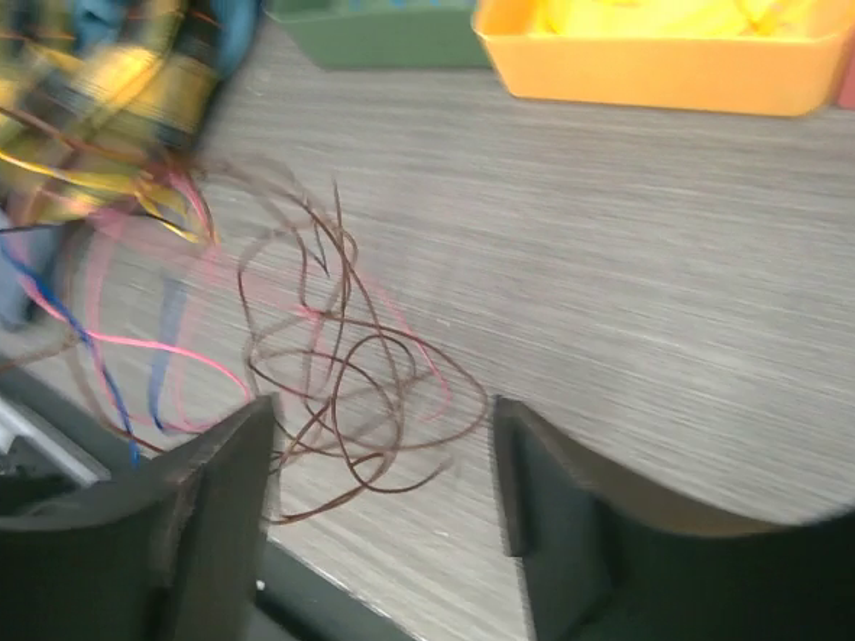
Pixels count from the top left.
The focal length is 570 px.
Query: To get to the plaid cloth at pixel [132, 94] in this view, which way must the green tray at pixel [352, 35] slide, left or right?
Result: left
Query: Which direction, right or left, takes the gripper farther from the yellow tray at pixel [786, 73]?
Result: left
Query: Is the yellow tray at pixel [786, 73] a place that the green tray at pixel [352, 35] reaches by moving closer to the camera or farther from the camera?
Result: closer
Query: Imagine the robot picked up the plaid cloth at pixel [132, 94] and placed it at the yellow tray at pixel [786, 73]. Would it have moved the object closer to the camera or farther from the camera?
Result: closer
